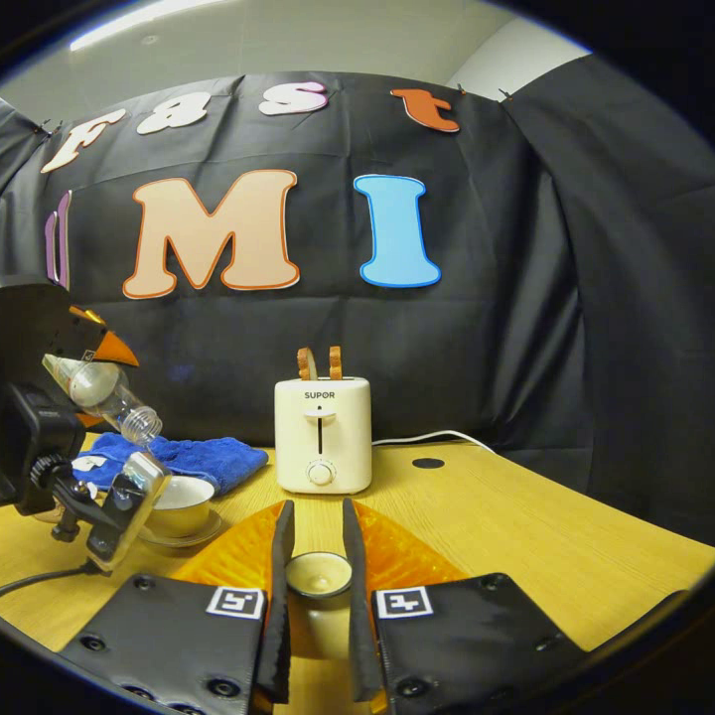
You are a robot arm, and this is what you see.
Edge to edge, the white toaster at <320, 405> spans 123 mm.
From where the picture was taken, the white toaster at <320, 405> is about 381 mm away.
